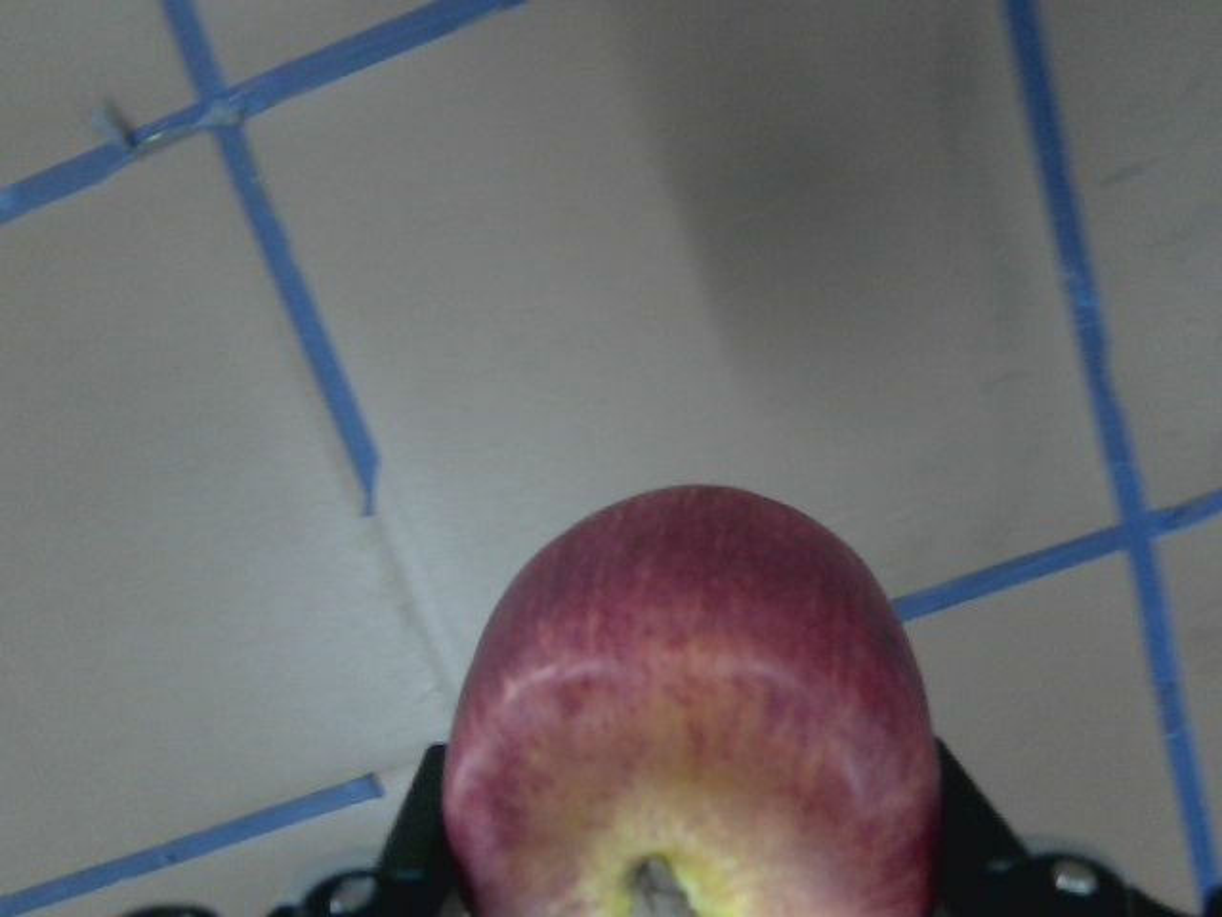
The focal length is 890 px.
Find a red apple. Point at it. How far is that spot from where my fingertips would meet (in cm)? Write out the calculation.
Where the fingertips would meet: at (680, 778), depth ≈ 16.0 cm
Red apple: at (694, 698), depth ≈ 11.1 cm
Ahead = object depth − fingertip depth = 11.1 − 16.0 = -4.9 cm
Right of the fingertips ≈ -0.2 cm
Down from the fingertips ≈ -2.8 cm
Straight-line distance = √(ahead² + right² + down²) = √((-4.9)² + (-0.2)² + (-2.8)²) = 5.6 cm
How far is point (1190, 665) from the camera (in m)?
0.32
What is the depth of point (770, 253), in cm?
28.8
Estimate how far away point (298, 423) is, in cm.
30.3
